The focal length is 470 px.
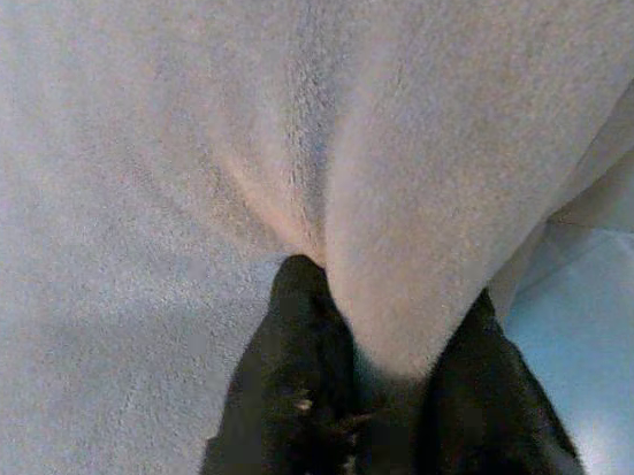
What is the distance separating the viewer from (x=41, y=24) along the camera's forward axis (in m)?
0.107

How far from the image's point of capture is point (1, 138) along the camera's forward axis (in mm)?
124

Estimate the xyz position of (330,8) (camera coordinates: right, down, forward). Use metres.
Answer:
(0.002, -0.032, 0.065)

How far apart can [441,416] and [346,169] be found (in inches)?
1.42

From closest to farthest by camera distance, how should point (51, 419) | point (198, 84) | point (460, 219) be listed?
point (460, 219)
point (198, 84)
point (51, 419)

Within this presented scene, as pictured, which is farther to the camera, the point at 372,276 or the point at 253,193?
the point at 253,193

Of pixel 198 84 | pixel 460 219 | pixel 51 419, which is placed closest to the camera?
pixel 460 219

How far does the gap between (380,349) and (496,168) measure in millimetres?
29

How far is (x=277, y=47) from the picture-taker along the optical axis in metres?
0.071

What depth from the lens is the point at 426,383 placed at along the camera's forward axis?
6.5 centimetres

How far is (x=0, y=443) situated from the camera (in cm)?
12.0

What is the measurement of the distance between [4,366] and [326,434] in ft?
0.339

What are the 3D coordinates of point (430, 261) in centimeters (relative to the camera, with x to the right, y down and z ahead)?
(1.5, 0.3, 6.1)

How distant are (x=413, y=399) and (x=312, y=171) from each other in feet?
0.120

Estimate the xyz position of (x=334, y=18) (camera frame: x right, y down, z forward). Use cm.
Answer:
(0.2, -3.0, 6.5)

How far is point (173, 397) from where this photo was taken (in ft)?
0.347

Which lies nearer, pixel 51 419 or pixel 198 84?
pixel 198 84

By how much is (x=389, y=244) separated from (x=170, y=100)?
2.15 inches

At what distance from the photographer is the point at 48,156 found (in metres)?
0.116

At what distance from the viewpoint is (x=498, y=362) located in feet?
0.198

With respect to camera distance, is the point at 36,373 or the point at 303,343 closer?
the point at 303,343

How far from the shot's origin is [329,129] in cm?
6.9
